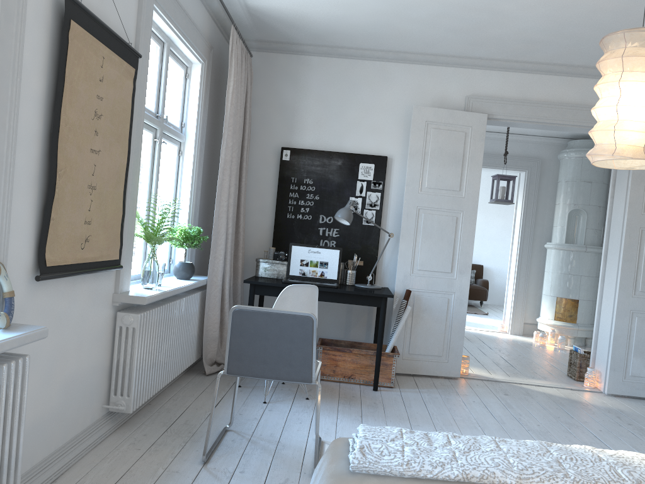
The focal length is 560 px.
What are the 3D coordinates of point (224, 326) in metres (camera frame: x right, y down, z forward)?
(-0.78, 0.59, 4.44)

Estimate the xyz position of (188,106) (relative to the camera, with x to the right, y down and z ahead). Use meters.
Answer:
(-1.00, -1.09, 4.18)

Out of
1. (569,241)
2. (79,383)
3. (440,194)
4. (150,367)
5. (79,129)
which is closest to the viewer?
(79,129)

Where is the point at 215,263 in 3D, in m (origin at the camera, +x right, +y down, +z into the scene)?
(-0.82, 0.09, 4.28)

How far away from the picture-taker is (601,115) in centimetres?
236

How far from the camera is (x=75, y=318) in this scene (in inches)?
102

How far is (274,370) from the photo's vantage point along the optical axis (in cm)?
274

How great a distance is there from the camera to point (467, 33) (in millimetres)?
4309

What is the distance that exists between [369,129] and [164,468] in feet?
11.1

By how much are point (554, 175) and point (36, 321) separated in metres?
7.29

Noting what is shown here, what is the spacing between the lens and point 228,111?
417cm

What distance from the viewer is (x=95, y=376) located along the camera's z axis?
9.39ft

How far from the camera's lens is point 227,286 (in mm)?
4390

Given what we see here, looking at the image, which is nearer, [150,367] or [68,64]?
[68,64]

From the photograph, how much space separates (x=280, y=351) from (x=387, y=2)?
2603 millimetres

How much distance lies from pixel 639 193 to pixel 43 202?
464cm

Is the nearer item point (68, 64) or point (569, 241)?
point (68, 64)

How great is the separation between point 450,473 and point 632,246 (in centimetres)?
414

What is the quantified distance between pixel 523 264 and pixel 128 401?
20.6ft

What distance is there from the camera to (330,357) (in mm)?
4469

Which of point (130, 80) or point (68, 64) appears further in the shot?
point (130, 80)

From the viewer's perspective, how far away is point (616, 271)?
4938 millimetres

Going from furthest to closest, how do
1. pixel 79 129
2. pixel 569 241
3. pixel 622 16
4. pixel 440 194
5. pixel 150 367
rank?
pixel 569 241 > pixel 440 194 > pixel 622 16 > pixel 150 367 > pixel 79 129
